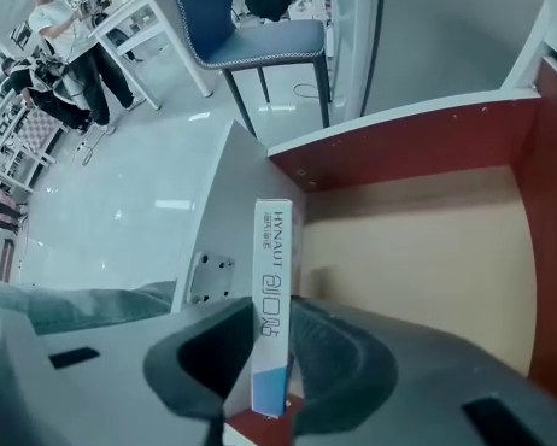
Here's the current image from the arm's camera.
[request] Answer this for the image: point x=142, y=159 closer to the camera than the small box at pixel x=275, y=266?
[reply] No
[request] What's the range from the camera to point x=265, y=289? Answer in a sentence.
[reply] In camera coordinates, point x=265, y=289 has a depth of 3.9in.
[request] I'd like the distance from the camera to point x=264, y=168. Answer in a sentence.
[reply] Point x=264, y=168 is at a depth of 7.3in.
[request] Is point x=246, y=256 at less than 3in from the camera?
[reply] No
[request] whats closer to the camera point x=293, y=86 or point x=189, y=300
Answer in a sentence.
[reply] Between point x=189, y=300 and point x=293, y=86, the nearer to the camera turns out to be point x=189, y=300.
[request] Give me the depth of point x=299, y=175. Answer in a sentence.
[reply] The z-distance from the camera to point x=299, y=175 is 8.3in.
